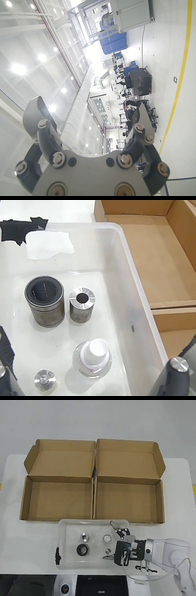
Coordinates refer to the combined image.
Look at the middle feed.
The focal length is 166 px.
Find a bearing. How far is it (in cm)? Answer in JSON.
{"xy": [45, 307], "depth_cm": 21.5}
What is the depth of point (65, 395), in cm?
23.5
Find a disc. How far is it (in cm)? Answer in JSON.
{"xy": [45, 381], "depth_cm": 19.6}
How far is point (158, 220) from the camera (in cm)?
44.2
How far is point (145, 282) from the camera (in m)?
0.34
